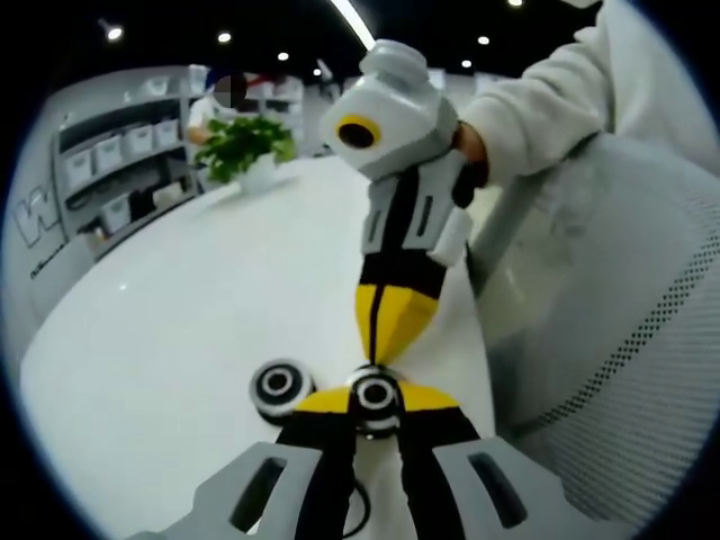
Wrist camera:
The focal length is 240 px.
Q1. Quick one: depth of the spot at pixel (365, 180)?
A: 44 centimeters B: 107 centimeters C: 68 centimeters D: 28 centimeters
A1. C

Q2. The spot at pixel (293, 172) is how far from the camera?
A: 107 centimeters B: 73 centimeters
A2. A

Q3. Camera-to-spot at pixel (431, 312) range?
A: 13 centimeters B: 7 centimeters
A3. A

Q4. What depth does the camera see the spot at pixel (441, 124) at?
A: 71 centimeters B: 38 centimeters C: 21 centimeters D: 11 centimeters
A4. D

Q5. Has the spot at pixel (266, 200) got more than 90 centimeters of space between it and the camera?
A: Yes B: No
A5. B

